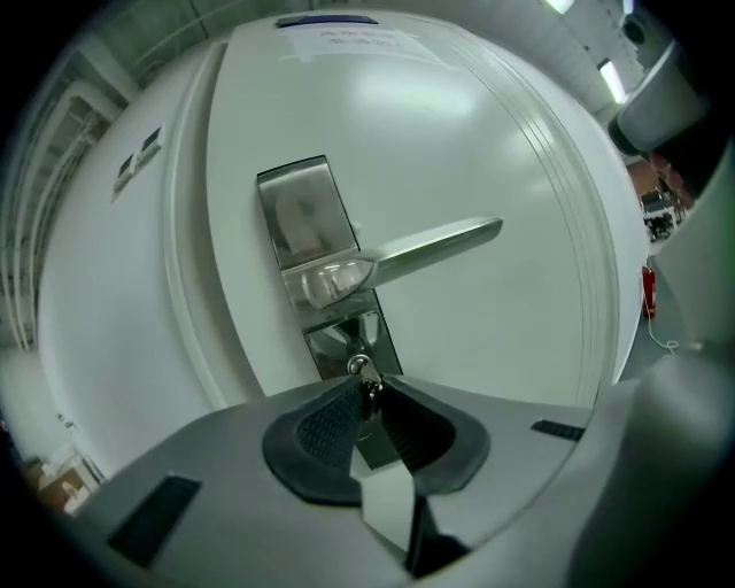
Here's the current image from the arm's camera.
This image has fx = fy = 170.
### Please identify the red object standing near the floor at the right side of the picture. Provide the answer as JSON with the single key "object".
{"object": "fire extinguisher"}

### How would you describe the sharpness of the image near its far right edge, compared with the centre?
Blurrier than the centre

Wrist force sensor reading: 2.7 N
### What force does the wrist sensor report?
2.7 N

### I want to know how far the door lock located at column 351, row 334 is from the camera. (Unit: m) Format: JSON
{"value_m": 0.137}

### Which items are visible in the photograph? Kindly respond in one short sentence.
A pale door with a metal handle and lock, a key, a paper notice, wall switches, ceiling lights, a red fire extinguisher and a gripper are visible.

